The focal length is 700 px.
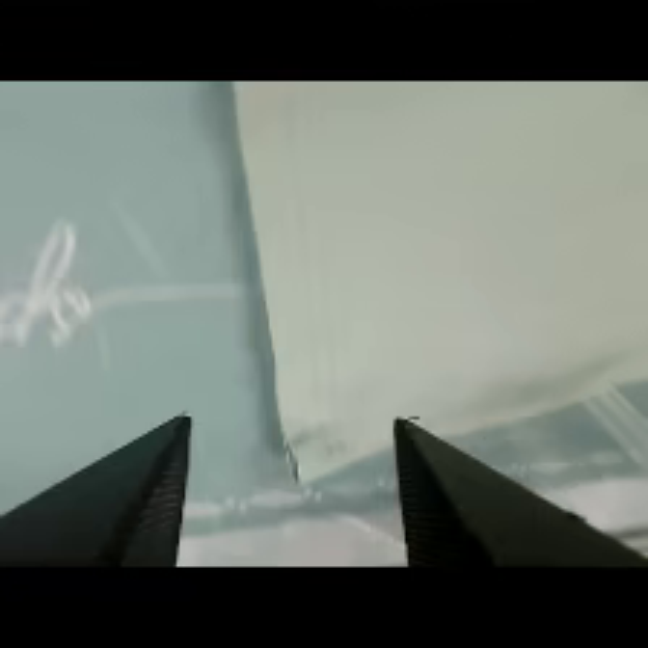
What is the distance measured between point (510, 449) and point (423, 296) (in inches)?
4.45

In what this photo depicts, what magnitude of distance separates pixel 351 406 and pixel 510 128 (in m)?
0.124

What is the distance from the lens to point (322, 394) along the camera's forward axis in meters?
0.280

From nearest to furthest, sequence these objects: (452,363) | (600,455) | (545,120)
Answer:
(545,120)
(452,363)
(600,455)

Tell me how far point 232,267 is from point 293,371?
54 mm

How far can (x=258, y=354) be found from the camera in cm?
26.0

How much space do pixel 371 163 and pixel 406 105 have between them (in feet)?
0.068

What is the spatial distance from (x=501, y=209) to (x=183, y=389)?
13.4 cm

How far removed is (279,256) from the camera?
23.8cm

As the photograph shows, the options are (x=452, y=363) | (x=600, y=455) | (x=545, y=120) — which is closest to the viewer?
(x=545, y=120)

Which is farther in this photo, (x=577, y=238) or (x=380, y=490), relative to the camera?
(x=380, y=490)

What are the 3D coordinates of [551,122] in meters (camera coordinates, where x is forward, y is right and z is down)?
(0.236, 0.085, -0.072)

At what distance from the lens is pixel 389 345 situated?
0.275 m

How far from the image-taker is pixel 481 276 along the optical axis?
26.7 centimetres

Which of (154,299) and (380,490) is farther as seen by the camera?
(380,490)

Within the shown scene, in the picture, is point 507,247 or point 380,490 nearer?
point 507,247

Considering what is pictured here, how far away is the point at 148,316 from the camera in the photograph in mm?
238

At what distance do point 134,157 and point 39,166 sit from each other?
27 millimetres

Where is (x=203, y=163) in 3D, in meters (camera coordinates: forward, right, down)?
(0.213, -0.030, -0.053)

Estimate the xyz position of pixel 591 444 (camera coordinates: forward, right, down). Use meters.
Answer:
(0.351, 0.146, 0.055)

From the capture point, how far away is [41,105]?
193mm

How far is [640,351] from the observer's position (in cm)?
31.9

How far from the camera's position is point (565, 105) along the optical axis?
9.21 inches
